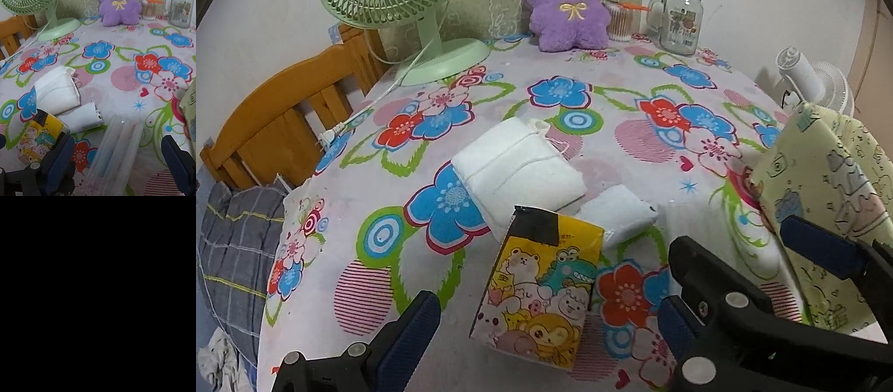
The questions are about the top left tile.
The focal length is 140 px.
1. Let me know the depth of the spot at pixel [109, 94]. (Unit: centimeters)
About 22.0 centimeters.
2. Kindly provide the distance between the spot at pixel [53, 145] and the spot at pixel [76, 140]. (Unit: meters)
About 0.038 meters.
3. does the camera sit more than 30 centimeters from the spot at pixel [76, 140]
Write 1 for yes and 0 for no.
0
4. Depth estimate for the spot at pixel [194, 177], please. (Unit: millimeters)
About 56 millimeters.
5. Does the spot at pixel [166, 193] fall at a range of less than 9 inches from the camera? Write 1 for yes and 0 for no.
1
